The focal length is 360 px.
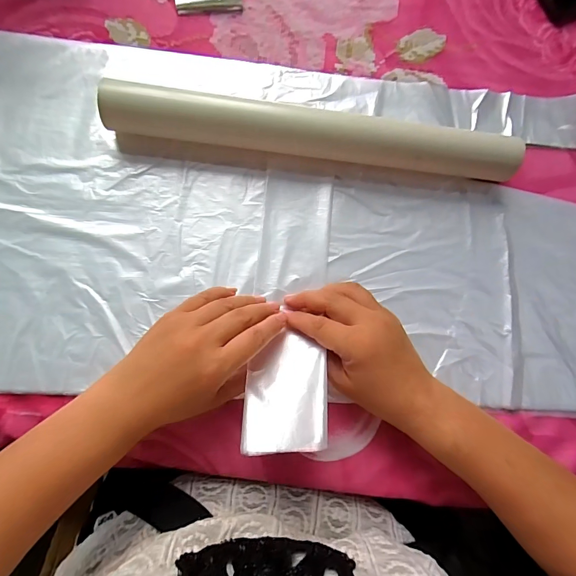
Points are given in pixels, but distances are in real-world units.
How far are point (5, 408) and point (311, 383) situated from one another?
24.1 cm

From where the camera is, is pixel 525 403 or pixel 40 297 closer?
pixel 40 297

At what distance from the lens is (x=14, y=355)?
0.924 ft

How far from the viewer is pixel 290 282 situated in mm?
313

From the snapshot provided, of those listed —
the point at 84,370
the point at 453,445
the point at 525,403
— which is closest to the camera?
the point at 453,445

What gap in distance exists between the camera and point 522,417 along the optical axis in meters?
0.320

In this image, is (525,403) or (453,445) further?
(525,403)

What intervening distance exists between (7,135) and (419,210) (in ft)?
1.191

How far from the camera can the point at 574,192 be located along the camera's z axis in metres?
0.352

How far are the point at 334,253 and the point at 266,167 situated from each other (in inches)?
3.89

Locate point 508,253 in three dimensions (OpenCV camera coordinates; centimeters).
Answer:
(20.6, -3.2, 33.4)

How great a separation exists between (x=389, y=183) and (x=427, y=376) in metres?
0.178

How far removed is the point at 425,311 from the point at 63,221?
323 millimetres

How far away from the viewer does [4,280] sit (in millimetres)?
287

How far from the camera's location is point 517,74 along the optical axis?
1.193 ft

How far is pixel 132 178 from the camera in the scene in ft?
1.013

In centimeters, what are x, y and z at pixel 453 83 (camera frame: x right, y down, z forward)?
(16.6, -20.4, 35.7)

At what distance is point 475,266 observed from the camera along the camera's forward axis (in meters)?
0.333

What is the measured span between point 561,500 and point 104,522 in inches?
15.02

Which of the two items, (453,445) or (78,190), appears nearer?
(453,445)

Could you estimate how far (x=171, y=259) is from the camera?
306 mm

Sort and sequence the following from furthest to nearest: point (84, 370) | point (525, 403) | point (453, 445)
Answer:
1. point (525, 403)
2. point (84, 370)
3. point (453, 445)

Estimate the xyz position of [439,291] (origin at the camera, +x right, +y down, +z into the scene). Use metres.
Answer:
(0.140, 0.003, 0.329)
